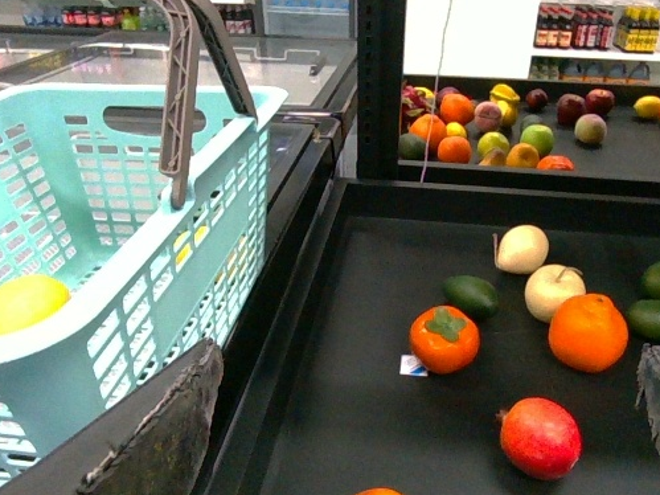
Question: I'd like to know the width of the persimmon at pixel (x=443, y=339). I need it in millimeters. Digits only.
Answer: 82

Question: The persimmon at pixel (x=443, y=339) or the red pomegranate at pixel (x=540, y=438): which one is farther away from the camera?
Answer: persimmon

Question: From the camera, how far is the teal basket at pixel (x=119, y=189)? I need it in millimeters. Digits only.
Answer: 552

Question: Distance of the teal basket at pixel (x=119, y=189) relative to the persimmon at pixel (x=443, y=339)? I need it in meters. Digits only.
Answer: 0.40

